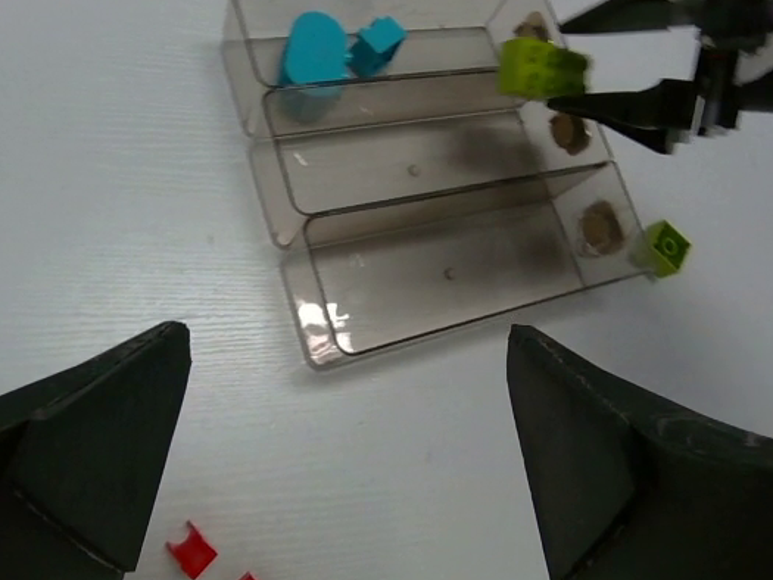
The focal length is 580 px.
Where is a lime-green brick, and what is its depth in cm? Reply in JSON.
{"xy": [539, 71], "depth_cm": 33.6}
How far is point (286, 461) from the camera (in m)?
0.331
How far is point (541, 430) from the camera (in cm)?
11.9
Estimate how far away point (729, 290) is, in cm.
48.8
